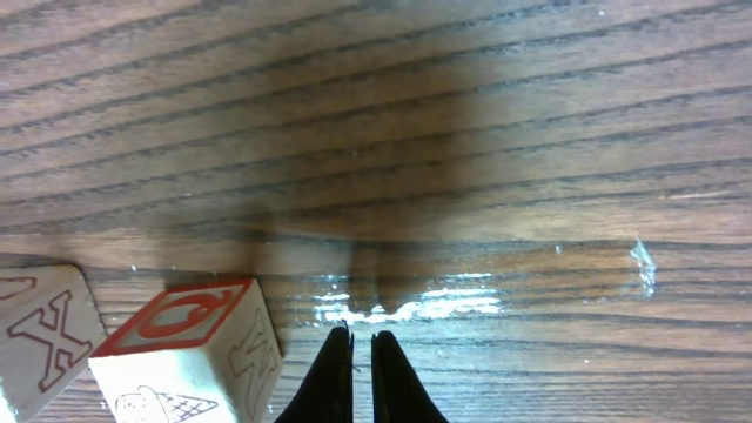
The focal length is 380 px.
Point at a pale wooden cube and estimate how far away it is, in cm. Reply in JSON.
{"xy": [186, 364], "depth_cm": 8.1}
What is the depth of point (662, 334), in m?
0.103
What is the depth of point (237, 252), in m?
0.104
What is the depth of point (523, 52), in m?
0.082
